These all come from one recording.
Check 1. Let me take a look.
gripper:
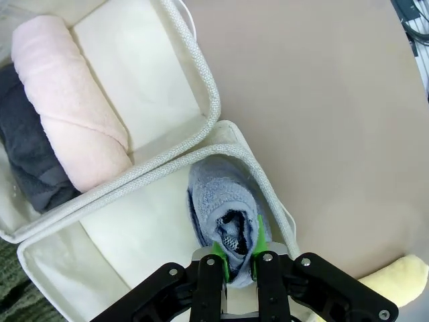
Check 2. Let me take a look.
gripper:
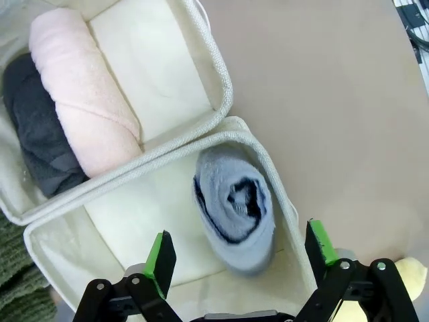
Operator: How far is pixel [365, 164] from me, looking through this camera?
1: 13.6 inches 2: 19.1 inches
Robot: 1
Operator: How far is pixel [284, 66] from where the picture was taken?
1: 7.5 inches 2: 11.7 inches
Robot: 2
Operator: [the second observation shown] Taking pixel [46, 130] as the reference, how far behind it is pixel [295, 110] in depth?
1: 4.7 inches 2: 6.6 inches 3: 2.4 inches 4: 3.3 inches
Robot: 4
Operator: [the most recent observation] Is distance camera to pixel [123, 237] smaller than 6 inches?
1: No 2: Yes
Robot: 1
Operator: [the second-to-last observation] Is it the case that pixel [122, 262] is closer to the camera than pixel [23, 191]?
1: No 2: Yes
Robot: 1
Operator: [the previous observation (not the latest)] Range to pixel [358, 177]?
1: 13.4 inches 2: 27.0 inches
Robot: 1
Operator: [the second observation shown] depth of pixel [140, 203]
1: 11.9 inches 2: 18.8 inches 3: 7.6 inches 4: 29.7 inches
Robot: 1
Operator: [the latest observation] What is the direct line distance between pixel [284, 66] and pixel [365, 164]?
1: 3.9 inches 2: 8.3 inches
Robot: 2
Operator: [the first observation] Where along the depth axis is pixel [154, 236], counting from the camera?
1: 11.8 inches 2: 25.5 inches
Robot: 1
